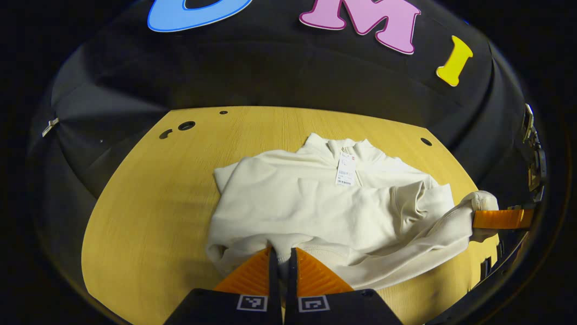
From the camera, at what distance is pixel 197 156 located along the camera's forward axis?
34.6 cm

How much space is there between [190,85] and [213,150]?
0.264 meters

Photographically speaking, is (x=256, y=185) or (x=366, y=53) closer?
(x=256, y=185)

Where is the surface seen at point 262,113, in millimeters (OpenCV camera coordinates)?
(-82, -178, 533)

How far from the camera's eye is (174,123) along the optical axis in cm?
44.7

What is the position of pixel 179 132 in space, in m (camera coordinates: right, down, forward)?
(-0.305, -0.103, 0.414)

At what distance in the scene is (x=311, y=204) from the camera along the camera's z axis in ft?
0.863

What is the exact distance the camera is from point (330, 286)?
7.3cm

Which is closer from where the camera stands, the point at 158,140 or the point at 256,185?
the point at 256,185

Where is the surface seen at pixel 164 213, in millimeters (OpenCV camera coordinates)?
(-207, 93, 225)

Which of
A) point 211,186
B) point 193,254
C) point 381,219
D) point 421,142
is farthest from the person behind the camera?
point 421,142

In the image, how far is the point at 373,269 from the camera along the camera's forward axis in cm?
14.0

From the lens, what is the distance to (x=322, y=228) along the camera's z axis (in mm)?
230

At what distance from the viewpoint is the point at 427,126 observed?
2.050ft

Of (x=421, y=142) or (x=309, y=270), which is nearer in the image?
(x=309, y=270)

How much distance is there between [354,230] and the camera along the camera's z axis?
229 millimetres

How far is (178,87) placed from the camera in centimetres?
40.5

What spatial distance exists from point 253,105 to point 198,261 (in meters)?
0.514

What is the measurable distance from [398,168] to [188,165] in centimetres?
50.0

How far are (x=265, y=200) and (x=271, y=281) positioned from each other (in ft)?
0.598

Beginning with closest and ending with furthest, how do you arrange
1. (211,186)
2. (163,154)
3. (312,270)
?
(312,270) < (211,186) < (163,154)

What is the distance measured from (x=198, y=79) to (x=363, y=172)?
1.672ft

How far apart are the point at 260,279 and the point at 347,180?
28.0 cm
